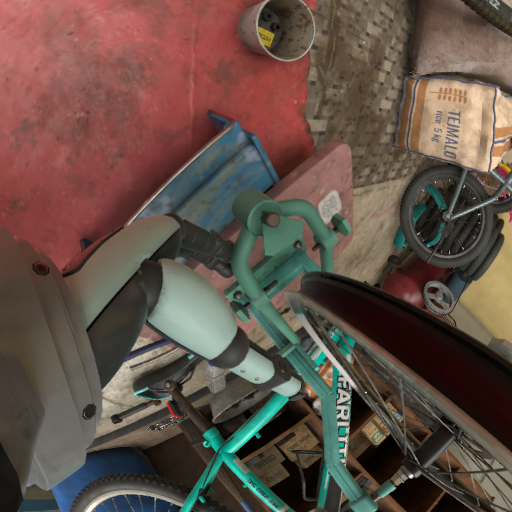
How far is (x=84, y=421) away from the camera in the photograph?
3.5cm

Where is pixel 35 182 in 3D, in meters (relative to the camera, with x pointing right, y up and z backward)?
(-0.259, 0.086, -0.211)

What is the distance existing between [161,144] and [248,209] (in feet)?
0.697

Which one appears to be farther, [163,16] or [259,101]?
[259,101]

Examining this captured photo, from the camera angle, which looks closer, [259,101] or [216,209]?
[216,209]

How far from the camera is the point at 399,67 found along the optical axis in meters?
0.424

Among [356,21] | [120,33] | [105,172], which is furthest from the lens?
[356,21]

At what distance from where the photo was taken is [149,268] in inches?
2.94

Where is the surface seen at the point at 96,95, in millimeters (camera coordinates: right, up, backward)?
(-174, 175, -201)

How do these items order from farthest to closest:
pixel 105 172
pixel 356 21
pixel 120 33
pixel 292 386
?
pixel 356 21 > pixel 105 172 > pixel 120 33 > pixel 292 386

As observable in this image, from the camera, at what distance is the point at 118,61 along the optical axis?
189mm

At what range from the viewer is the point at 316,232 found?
0.188 m

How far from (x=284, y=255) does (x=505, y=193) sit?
1.746 meters

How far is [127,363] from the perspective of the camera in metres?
0.533

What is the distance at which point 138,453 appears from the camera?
861 mm

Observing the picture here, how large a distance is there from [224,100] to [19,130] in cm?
26.0

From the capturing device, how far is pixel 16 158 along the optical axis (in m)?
0.179

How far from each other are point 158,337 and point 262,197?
0.979 ft

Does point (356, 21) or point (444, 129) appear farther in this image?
point (444, 129)

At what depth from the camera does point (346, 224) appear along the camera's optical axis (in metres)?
0.193

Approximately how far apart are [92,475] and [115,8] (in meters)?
1.324

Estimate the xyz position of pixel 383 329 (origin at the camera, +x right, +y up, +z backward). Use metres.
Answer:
(0.063, -0.036, -0.111)

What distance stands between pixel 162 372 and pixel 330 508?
554 millimetres
